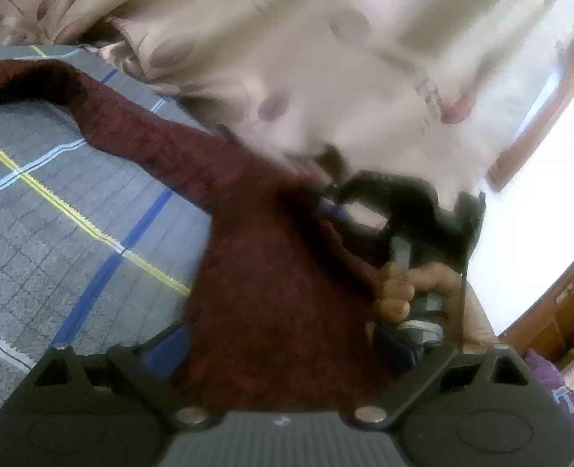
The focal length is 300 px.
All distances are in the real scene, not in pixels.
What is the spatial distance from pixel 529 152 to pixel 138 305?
0.85 m

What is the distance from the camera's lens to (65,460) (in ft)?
0.10

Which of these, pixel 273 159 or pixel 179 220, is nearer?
pixel 179 220

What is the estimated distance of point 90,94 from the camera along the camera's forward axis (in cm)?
24.5

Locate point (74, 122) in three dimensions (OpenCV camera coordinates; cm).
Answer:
(-21.3, -11.5, 23.5)

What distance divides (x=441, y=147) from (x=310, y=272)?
48.6 cm

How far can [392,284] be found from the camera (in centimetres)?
29.7

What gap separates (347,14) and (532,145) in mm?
546

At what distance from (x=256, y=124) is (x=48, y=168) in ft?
1.37

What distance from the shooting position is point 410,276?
29.4cm

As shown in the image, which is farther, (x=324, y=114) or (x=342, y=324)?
(x=324, y=114)

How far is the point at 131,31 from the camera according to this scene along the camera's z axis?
385 millimetres

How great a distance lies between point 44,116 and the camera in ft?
0.68

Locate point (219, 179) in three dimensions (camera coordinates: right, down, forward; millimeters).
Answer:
(-70, -56, 305)

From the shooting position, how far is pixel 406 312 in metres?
0.28

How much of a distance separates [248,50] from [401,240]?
43.9 centimetres

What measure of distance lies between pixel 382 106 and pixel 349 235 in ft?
0.93

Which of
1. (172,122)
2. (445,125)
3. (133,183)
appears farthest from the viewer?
(445,125)

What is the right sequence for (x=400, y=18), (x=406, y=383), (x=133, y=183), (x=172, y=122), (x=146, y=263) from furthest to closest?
(x=400, y=18) → (x=172, y=122) → (x=133, y=183) → (x=146, y=263) → (x=406, y=383)

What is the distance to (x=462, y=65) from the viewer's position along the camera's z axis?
1.427 ft

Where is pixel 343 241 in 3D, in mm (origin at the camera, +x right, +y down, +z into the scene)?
(65, 9, 344)

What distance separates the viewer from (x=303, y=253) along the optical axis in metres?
0.30

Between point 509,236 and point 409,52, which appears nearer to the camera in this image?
point 409,52
